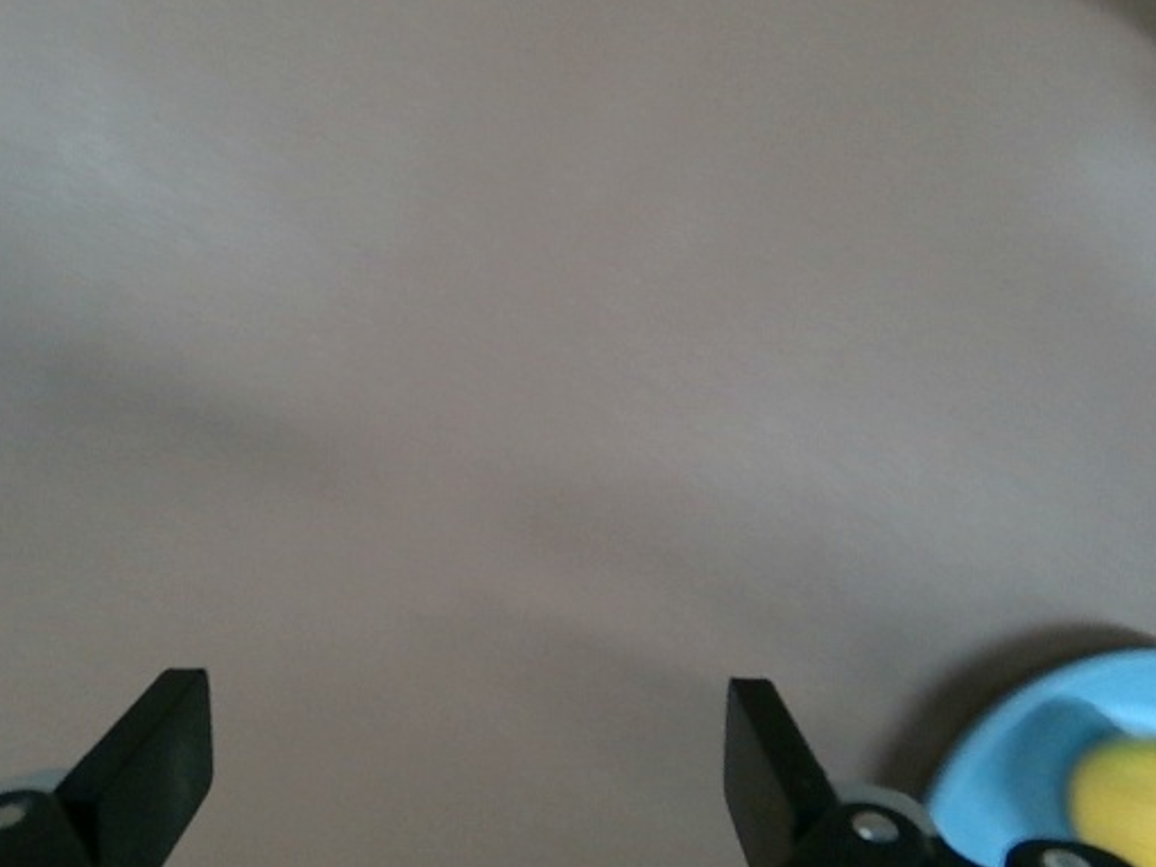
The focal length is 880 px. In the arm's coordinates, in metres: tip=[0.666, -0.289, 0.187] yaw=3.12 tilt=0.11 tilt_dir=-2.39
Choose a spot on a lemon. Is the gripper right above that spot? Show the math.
Lemon: pixel (1154, 802)
Spot straight below the gripper: (464, 538)
Gap right in the picture ≈ 0.252 m
Gap up in the picture ≈ -0.098 m
Picture right, in the arm's axes = (cos(yaw), sin(yaw)) = (cos(3.12), sin(3.12)) = (-1.000, 0.022)
Picture up, in the arm's axes = (-sin(yaw), cos(yaw)) = (-0.022, -1.000)
Move = gap right × picture right + gap up × picture up = 0.252 × (-1.000, 0.022) + (-0.098) × (-0.022, -1.000) = (-0.250, 0.104) m
New position = tip + move = (0.666, -0.289) + (-0.250, 0.104) = (0.416, -0.185) m
Length of the move = √((-0.250)² + 0.104²) = 0.271 m
Lined up (within 0.02 m)? 0.271 ≥ 0.02, so no
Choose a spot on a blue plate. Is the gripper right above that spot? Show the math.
Blue plate: pixel (998, 795)
Spot straight below the gripper: (464, 538)
Gap right in the picture ≈ 0.218 m
Gap up in the picture ≈ -0.113 m
Picture right, in the arm's axes = (cos(yaw), sin(yaw)) = (cos(3.12), sin(3.12)) = (-1.000, 0.022)
Picture up, in the arm's axes = (-sin(yaw), cos(yaw)) = (-0.022, -1.000)
Move = gap right × picture right + gap up × picture up = 0.218 × (-1.000, 0.022) + (-0.113) × (-0.022, -1.000) = (-0.216, 0.118) m
New position = tip + move = (0.666, -0.289) + (-0.216, 0.118) = (0.450, -0.171) m
Length of the move = √((-0.216)² + 0.118²) = 0.246 m
Lined up (within 0.02 m)? 0.246 ≥ 0.02, so no
